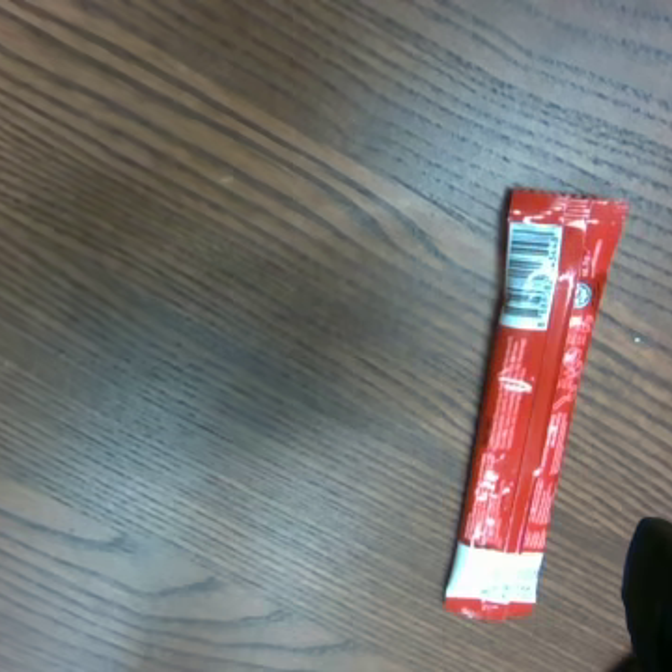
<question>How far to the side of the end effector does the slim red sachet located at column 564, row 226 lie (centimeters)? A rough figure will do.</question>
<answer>Right by 8 centimeters</answer>
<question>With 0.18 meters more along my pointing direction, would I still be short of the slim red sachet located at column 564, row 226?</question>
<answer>No</answer>
